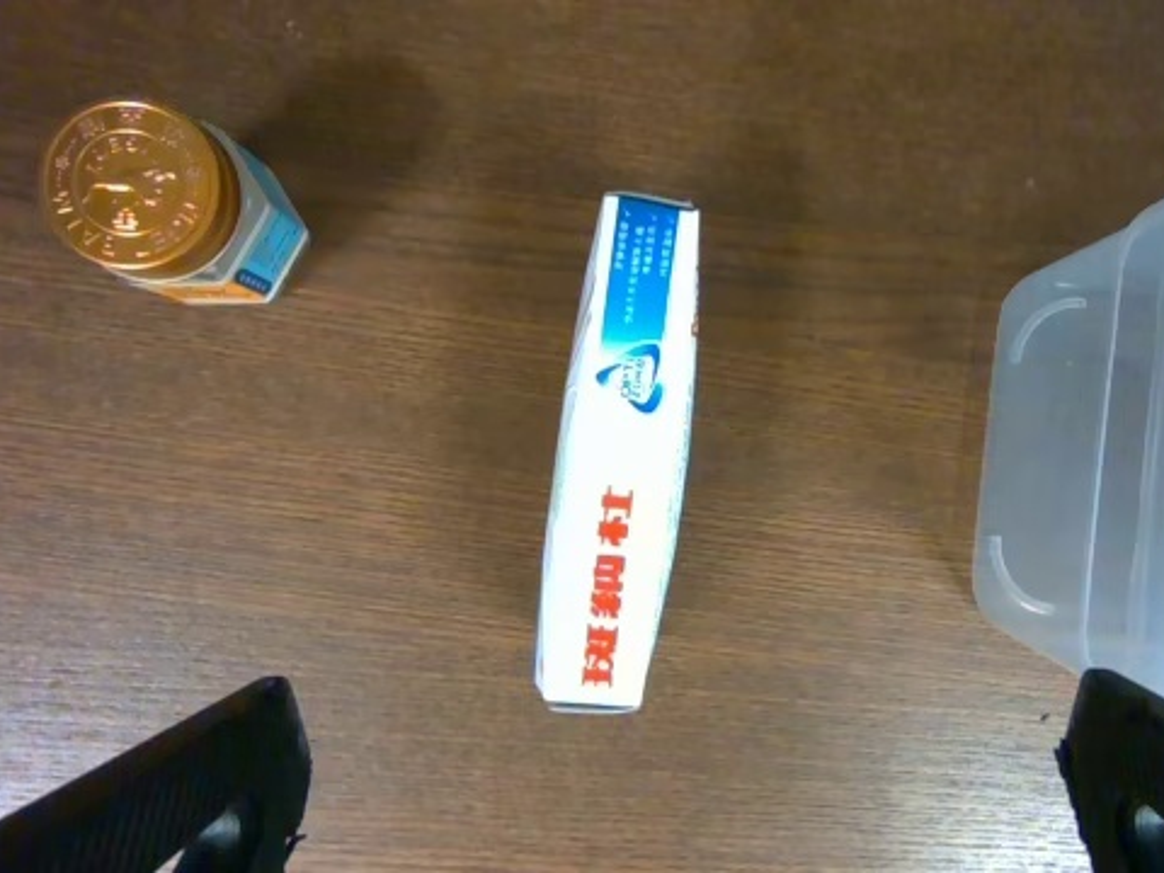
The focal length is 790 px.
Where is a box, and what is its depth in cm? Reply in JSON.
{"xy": [624, 440], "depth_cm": 18.7}
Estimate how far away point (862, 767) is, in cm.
24.3
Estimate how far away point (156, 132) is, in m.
0.17
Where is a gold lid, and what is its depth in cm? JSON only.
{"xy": [139, 178], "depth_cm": 17.4}
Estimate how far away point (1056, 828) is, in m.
0.25
